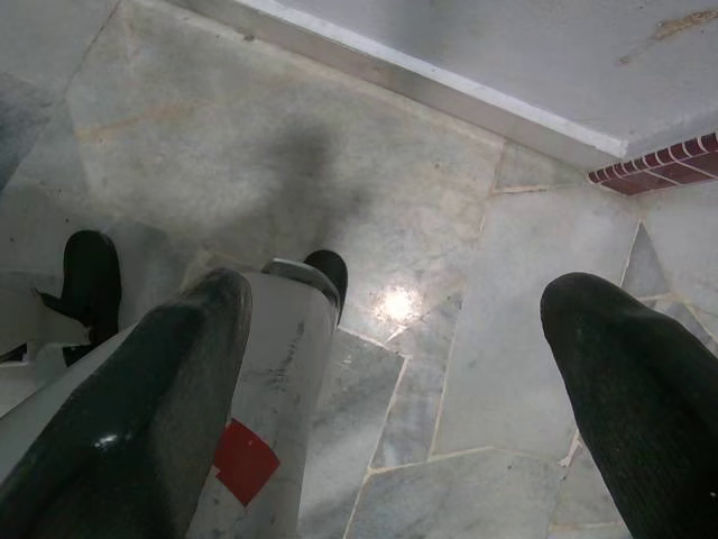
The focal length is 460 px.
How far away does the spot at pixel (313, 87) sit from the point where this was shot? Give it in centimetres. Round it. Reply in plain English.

In camera coordinates, the spot at pixel (313, 87) has a depth of 62 centimetres.

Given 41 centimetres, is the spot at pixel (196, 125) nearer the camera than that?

No.

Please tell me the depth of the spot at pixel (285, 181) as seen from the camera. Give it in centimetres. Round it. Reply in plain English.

The spot at pixel (285, 181) sits 63 centimetres from the camera.

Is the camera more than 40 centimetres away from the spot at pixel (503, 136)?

Yes.

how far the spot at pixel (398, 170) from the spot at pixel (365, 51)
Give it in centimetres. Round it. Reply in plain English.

The Euclidean distance from the spot at pixel (398, 170) to the spot at pixel (365, 51) measures 17 centimetres.

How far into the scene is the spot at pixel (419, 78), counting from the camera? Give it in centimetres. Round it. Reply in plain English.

The depth of the spot at pixel (419, 78) is 52 centimetres.

